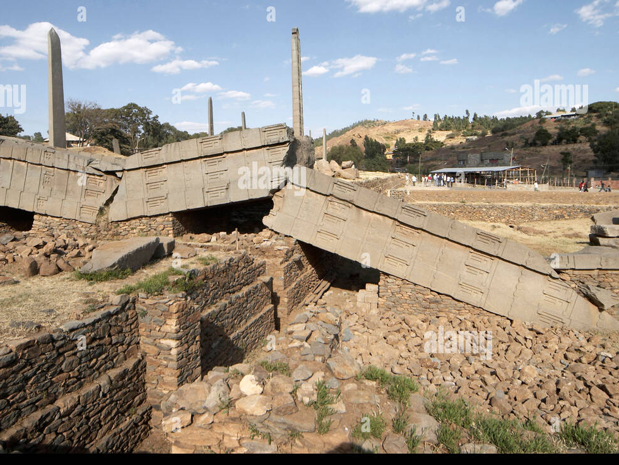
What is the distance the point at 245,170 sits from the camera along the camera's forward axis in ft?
32.4

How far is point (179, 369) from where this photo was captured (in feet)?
19.6

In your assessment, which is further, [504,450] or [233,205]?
[233,205]

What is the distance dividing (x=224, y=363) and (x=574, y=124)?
229 feet

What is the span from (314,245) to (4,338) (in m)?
7.16

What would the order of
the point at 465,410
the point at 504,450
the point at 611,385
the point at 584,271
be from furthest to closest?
the point at 584,271 > the point at 611,385 > the point at 465,410 > the point at 504,450

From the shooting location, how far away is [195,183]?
33.0ft

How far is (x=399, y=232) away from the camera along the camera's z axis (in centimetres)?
982

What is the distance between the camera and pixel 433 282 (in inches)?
382

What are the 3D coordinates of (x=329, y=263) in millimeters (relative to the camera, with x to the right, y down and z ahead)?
(619, 979, 13453)

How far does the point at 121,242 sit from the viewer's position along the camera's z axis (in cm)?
808

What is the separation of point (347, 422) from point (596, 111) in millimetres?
81016

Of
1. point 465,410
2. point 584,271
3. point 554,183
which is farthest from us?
point 554,183

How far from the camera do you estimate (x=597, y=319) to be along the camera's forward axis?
29.8 feet

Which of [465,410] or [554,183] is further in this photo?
[554,183]

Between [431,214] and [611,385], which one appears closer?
[611,385]

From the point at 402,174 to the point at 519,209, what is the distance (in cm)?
1773

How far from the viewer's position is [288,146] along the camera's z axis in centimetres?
964

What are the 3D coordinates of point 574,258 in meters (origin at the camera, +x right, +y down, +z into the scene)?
(5.53, 0.52, 9.13)

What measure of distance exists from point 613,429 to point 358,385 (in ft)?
10.5

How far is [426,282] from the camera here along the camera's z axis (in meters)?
9.74

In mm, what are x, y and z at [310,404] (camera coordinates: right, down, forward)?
(-12, 2169, 5296)

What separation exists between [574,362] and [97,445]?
7.76 m
